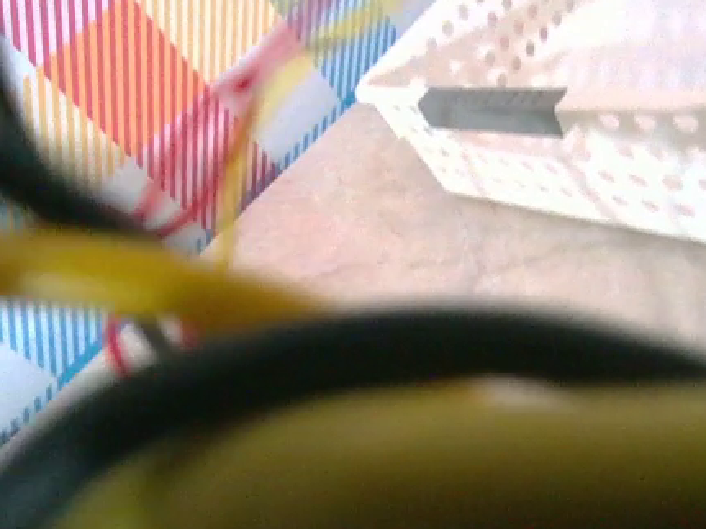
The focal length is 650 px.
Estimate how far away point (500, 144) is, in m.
0.286
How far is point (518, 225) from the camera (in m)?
0.331
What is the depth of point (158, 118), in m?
0.516
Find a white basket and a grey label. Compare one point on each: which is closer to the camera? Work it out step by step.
White basket: pixel (698, 45), depth ≈ 34.4 cm
Grey label: pixel (524, 112), depth ≈ 24.0 cm
Comparison: 24.0 < 34.4
Answer: grey label
